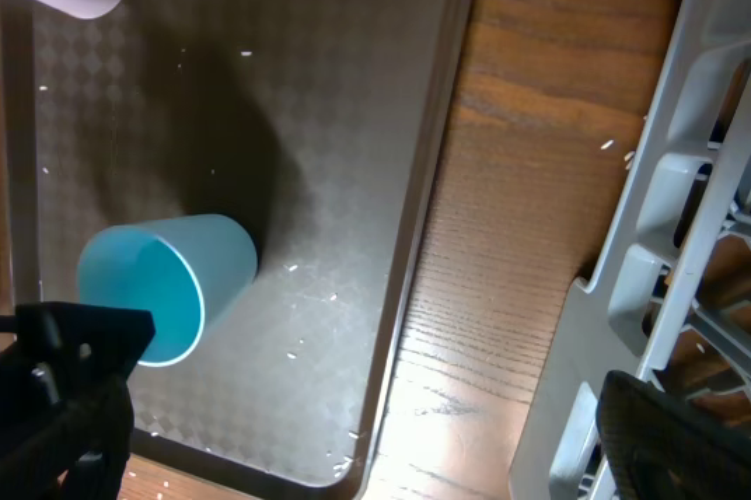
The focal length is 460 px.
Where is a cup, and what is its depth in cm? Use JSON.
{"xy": [168, 282], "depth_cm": 28.2}
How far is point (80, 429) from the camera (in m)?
0.077
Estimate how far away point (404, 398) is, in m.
0.310
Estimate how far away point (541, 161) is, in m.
0.256
